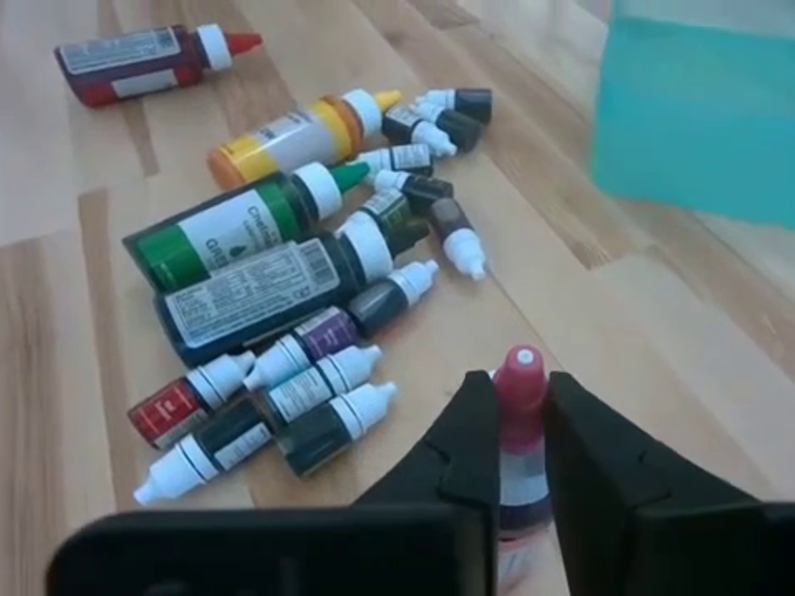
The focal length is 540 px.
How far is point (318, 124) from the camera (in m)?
0.287
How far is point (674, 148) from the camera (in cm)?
27.2
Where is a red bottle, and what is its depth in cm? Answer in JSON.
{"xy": [151, 60], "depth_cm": 33.6}
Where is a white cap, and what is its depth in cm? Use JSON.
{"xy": [462, 249], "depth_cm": 25.5}
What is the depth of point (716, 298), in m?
0.262
